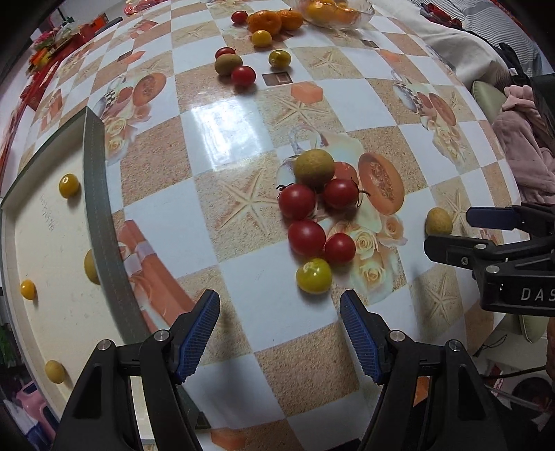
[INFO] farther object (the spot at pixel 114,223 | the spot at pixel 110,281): the spot at pixel 114,223
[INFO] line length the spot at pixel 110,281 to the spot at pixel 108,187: 8.7 cm
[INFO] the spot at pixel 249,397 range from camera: 12.6 cm
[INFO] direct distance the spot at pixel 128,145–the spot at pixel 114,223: 7.1 cm
